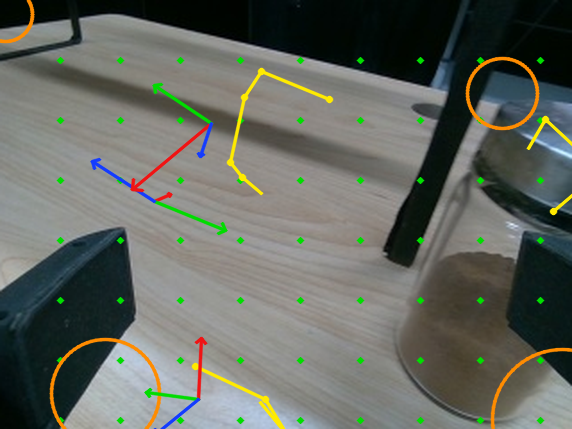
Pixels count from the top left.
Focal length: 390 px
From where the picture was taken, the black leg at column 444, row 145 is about 16.8 cm away.
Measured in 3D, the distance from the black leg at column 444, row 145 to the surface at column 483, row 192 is 5.9 cm.
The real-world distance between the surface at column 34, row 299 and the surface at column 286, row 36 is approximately 165.6 cm.
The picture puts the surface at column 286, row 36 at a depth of 154.8 cm.
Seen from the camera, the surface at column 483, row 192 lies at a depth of 11.4 cm.
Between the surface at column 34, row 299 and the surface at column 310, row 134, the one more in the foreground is the surface at column 34, row 299.
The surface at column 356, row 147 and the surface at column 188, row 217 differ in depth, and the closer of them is the surface at column 188, row 217.
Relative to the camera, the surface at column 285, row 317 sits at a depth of 17.8 cm.
